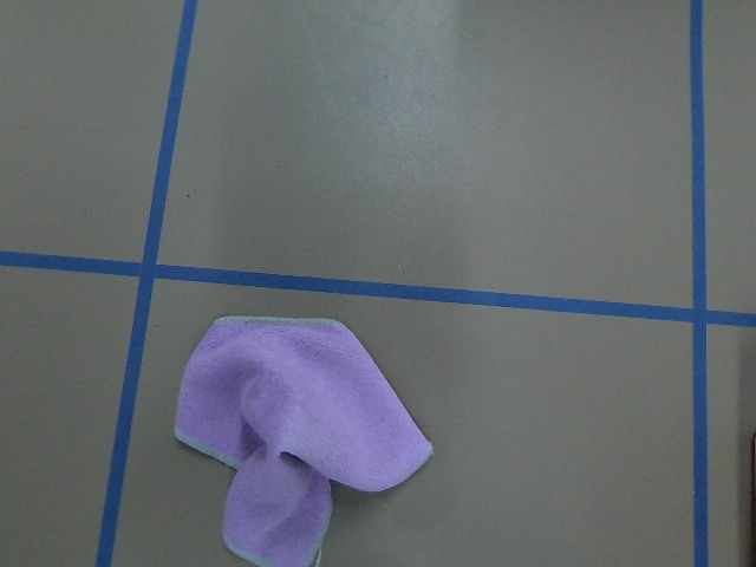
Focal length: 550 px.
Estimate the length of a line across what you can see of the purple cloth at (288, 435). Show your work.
Actual size ~ 14.0 cm
Edges: (213, 325), (330, 497)
Size in the image = sqrt((330 - 213)**2 + (497 - 325)**2) = 208 px
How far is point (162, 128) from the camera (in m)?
0.405
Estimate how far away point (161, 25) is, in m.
0.417
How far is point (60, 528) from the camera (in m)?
0.361
